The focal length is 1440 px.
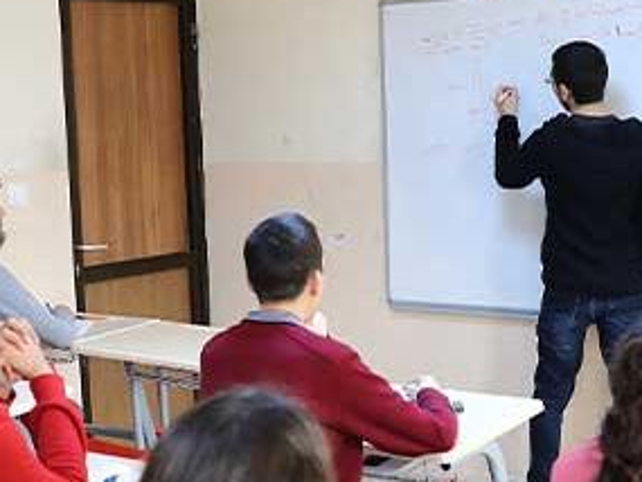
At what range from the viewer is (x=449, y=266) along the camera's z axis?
562 cm

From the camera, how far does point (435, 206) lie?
5.61 meters

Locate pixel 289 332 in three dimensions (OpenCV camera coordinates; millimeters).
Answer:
(-64, 185, 2918)

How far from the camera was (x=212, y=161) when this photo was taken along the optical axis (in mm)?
6219

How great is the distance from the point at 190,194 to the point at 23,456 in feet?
13.3

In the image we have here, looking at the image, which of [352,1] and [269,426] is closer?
[269,426]

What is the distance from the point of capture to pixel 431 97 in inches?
218

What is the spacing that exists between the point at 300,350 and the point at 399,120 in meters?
2.85

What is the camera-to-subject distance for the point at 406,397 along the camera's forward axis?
3334mm

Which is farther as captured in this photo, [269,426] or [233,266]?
[233,266]

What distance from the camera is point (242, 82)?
6.08m

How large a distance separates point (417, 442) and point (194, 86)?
3.53 metres

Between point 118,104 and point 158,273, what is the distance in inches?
29.5

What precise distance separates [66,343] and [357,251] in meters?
1.67

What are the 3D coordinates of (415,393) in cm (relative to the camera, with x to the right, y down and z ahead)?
(22, 36, 338)

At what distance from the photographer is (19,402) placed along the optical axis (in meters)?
3.62

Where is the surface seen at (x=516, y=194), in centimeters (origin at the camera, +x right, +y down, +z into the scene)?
(72, -17, 538)

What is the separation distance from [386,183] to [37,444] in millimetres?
3273

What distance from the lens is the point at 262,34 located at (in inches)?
237

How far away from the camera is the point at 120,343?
4.63 metres
